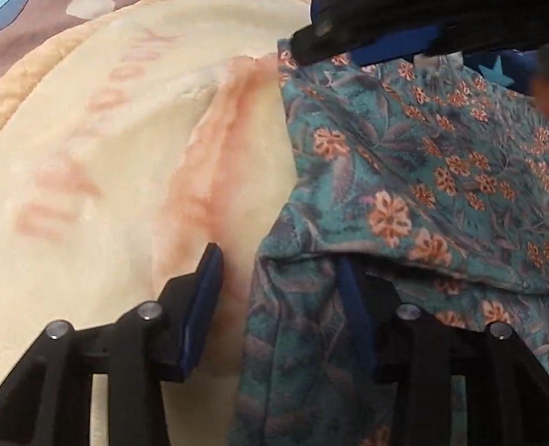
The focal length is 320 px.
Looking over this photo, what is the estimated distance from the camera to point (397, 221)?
11.2 centimetres

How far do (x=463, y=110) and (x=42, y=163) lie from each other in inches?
12.62

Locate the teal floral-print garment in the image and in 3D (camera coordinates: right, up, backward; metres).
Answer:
(444, 171), at (0.106, 0.029, -0.176)

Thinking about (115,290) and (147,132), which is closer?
(115,290)

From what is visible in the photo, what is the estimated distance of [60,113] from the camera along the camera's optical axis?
15.5 cm

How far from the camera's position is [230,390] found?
94 mm

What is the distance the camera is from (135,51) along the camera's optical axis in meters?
0.21

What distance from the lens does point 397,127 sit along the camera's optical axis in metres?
0.18

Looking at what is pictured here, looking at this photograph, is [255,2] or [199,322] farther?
[255,2]

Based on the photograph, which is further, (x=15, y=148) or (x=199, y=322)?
(x=15, y=148)

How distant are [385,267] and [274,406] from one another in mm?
67

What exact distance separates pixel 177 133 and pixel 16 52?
25.0 cm

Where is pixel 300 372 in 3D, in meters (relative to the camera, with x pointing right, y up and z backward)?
(0.008, -0.048, -0.093)

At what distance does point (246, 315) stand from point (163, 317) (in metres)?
0.04

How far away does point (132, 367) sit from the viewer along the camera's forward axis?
0.06m

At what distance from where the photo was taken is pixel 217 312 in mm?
109

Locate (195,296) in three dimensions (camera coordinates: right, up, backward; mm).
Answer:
(-23, -22, -89)

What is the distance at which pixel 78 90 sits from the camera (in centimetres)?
16.9

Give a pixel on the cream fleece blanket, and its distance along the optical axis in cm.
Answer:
[78,171], 13.2 cm
